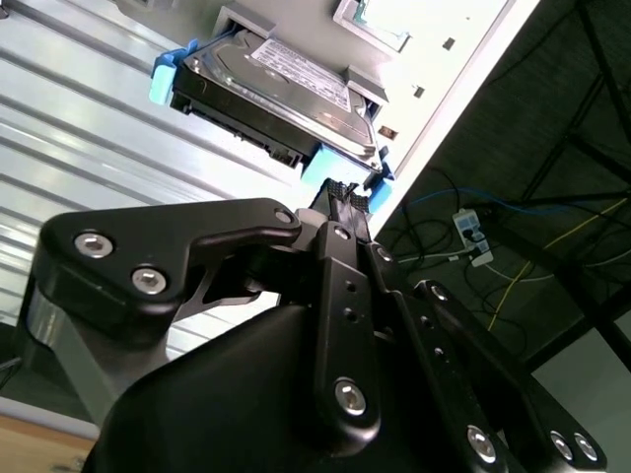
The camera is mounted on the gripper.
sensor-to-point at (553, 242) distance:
1293mm
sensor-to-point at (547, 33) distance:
971mm
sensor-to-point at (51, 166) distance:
355mm
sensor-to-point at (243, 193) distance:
364mm
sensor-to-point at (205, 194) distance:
366mm
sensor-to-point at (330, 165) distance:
177mm
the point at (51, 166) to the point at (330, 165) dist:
308mm
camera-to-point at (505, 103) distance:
1067mm
